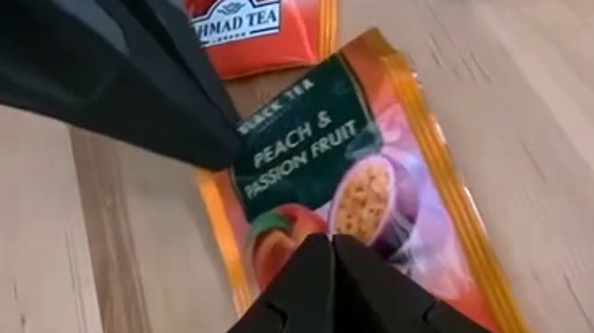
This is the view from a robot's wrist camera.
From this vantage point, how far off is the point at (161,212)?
0.154 metres
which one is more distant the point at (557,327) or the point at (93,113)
the point at (93,113)
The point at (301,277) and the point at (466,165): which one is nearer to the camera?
the point at (301,277)
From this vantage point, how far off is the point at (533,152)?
0.117 metres
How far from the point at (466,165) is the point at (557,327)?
0.039 metres
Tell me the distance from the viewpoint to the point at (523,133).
0.119 metres
